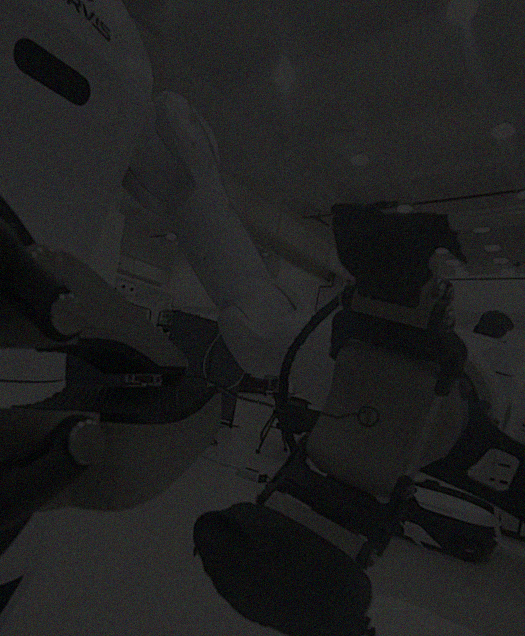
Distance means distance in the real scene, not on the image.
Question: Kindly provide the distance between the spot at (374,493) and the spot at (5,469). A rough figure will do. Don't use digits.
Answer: Sixteen centimetres

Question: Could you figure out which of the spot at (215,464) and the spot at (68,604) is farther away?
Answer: The spot at (215,464)

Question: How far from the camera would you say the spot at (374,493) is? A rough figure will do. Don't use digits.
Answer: Nineteen centimetres

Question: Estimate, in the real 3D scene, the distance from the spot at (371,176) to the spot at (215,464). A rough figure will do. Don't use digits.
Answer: Four hundred eighty-seven centimetres

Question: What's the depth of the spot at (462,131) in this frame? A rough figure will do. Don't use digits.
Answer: Six hundred ten centimetres

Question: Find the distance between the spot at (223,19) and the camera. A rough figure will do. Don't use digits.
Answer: Five hundred centimetres

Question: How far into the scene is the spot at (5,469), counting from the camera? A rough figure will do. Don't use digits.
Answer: Seven centimetres

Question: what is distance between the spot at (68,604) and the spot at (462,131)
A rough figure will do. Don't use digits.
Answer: Six hundred forty-one centimetres

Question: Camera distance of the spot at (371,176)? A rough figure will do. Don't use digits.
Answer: Six hundred ninety-six centimetres

